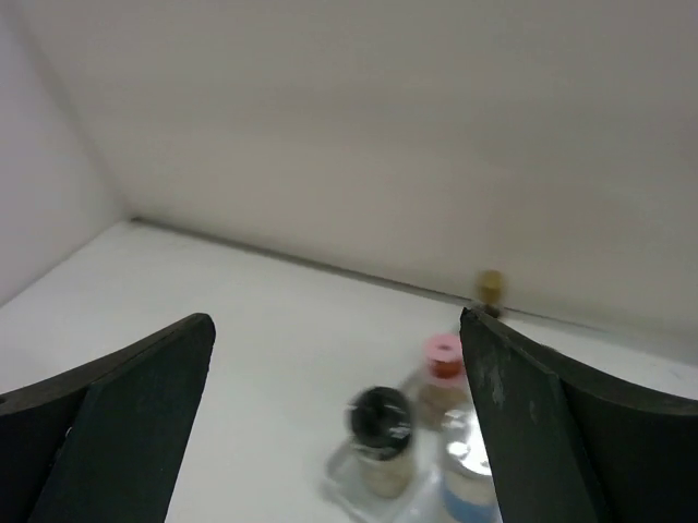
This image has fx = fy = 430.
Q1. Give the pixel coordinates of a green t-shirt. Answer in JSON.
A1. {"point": null}

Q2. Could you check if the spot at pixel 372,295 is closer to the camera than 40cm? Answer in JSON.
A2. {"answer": false}

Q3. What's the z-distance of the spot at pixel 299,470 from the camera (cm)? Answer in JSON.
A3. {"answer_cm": 46}

